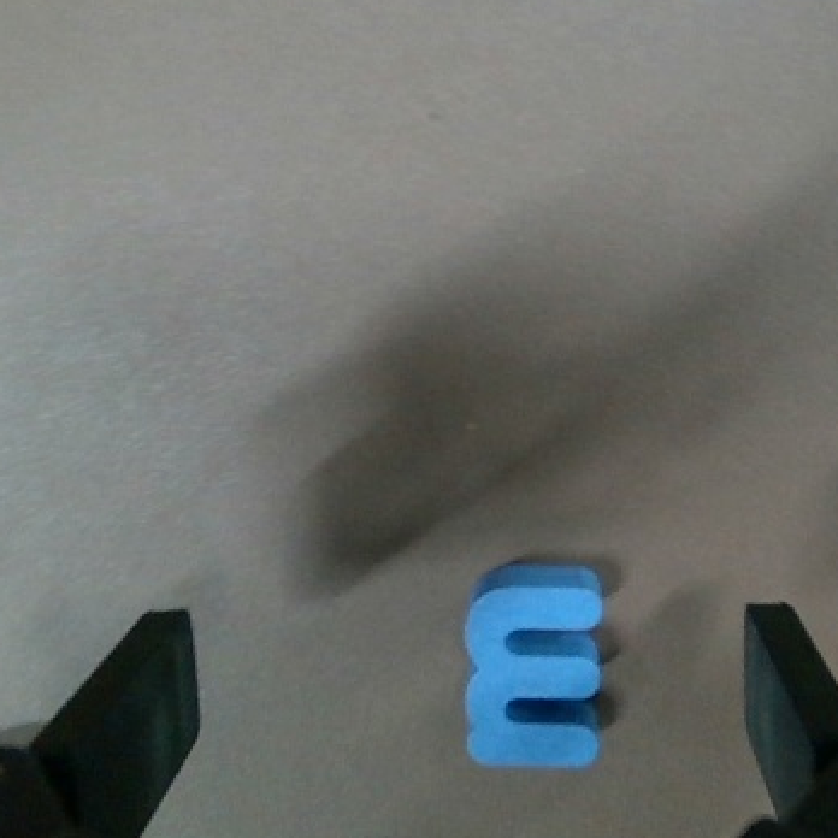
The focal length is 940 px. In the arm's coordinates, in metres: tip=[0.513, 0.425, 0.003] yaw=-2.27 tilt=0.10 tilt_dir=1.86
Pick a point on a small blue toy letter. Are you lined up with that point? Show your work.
Small blue toy letter: pixel (535, 680)
Spot straight below the gripper: (471, 617)
Offset right in the image ≈ 0.010 m
Offset up in the image ≈ -0.012 m
Image right, in the arm's axes = (cos(yaw), sin(yaw)) = (cos(-2.27), sin(-2.27)) = (-0.644, -0.765)
Image up, in the arm's axes = (-sin(yaw), cos(yaw)) = (0.765, -0.644)
Move = offset right · image right + offset up · image up = 0.010 · (-0.644, -0.765) + (-0.012) · (0.765, -0.644) = (-0.016, 0.000) m
Goal = tip + move = (0.513, 0.425) + (-0.016, 0.000) = (0.497, 0.425) m
Length of the move = √((-0.016)² + 0.000²) = 0.016 m
Lined up (within 0.02 m)? 0.016 < 0.02, so yes
